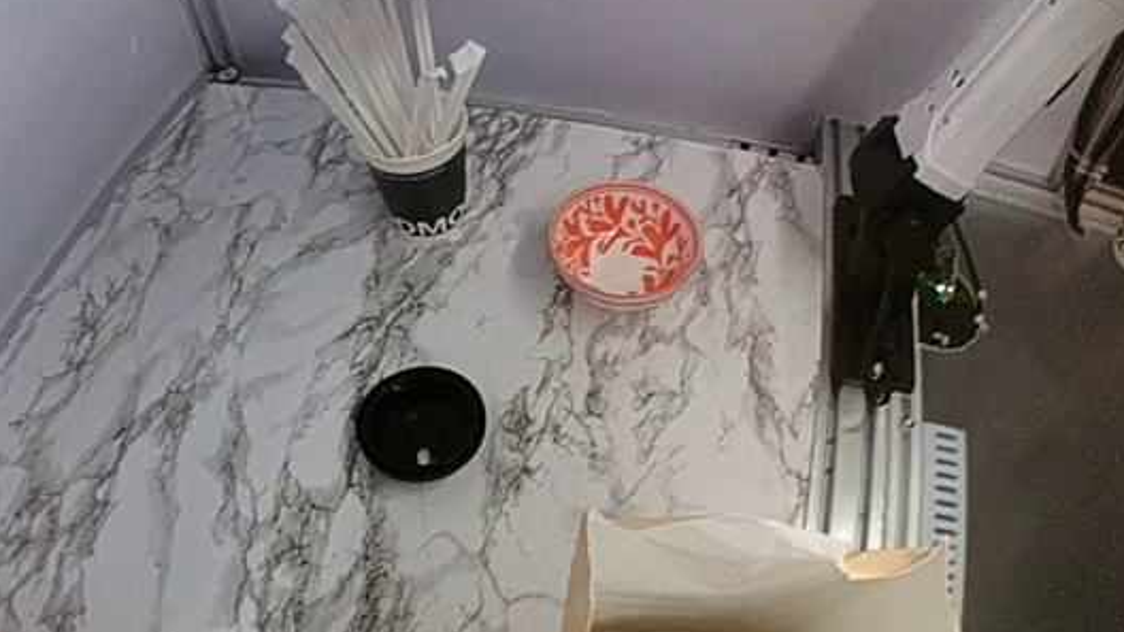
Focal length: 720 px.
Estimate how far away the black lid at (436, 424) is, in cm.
49.5
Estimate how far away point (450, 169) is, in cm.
54.3
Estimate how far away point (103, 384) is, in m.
0.553
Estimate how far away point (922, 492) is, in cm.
43.5
